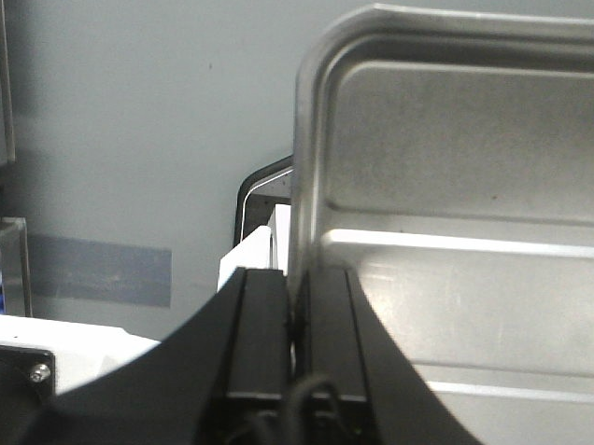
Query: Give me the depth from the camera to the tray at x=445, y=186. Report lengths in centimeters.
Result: 11.8 cm
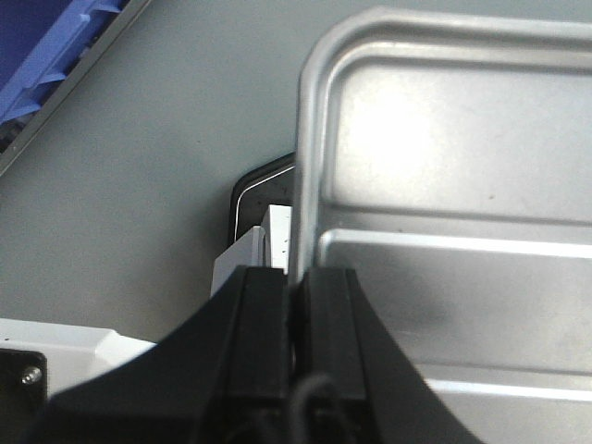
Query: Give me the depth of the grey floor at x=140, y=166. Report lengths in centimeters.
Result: 95.3 cm
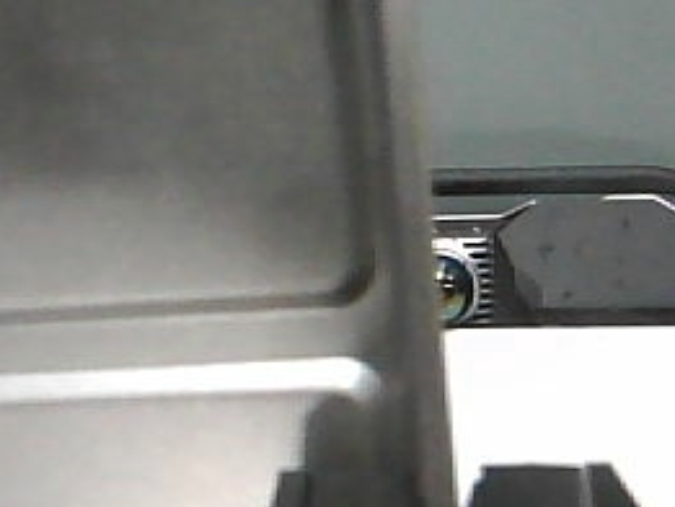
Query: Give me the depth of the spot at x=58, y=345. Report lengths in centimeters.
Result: 16.5 cm
